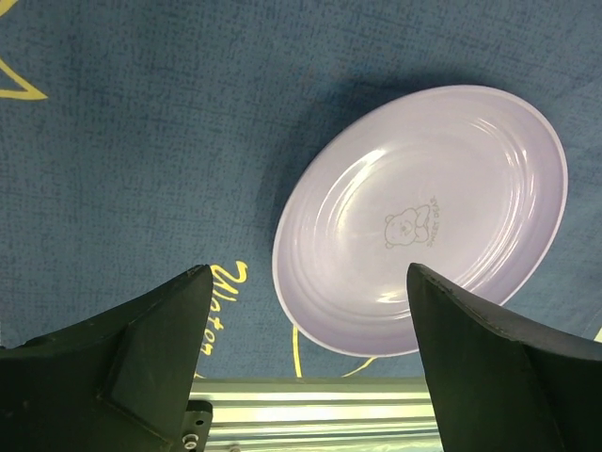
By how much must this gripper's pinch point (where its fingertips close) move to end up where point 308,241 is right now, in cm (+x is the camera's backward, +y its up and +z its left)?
(-8.4, 1.0, -0.1)

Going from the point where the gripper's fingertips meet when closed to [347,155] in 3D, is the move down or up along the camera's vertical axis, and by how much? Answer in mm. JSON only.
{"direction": "up", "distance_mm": 58}

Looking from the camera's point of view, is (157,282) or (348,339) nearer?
(157,282)

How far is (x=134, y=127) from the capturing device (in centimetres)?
18.2

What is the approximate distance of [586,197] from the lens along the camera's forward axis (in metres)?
0.275

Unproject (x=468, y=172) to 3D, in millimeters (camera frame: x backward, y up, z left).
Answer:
(-239, 35, -107)

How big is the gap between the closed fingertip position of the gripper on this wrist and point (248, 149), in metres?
0.087

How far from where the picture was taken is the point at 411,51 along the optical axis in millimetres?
193

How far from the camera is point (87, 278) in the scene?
0.219m

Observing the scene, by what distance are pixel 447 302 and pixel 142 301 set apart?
8.6 centimetres

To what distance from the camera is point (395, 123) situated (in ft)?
0.657

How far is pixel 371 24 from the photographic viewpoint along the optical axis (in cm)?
18.3

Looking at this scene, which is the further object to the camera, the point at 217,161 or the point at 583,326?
the point at 583,326

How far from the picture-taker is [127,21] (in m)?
0.160

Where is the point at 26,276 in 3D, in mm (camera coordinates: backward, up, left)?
(-210, -29, 161)

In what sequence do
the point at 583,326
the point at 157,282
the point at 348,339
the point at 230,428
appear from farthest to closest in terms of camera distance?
the point at 583,326
the point at 230,428
the point at 348,339
the point at 157,282

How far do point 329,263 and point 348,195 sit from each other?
0.051 meters

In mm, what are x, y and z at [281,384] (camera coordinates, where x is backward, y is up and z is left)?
(-316, -136, 21)

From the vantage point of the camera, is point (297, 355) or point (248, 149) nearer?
point (248, 149)

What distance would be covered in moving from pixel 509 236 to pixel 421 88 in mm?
136

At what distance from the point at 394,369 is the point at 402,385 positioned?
0.042 m

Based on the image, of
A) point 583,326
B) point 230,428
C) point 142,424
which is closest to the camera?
point 142,424

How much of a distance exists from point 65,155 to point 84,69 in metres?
0.044

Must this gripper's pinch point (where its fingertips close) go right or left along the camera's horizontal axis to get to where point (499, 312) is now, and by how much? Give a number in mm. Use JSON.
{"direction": "right", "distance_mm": 48}

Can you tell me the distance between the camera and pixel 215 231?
0.222 metres

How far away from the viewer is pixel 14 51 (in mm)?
156

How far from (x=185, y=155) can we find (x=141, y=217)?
0.045m
